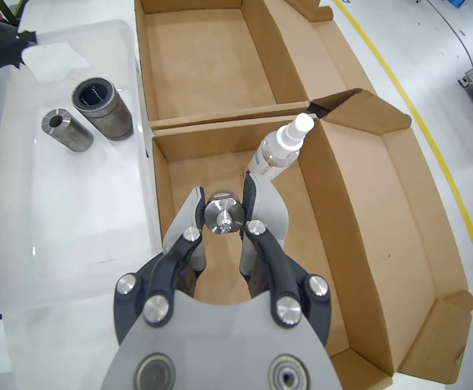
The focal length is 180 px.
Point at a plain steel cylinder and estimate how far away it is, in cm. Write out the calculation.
Position in the image: (115, 117)
Edge pixels: (91, 123), (119, 95)
Apparent size = √((119 − 91)² + (123 − 95)²) = 40 px
Real size ≈ 5.0 cm
Depth = focal length × real size ÷ apparent size = 180 × 5.0 ÷ 40 = 22.5 cm
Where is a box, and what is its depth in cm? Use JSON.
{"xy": [368, 222], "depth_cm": 21.2}
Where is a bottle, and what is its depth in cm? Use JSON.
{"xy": [278, 150], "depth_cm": 16.5}
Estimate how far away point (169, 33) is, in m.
0.322
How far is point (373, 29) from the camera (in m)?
1.486
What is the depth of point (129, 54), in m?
0.191
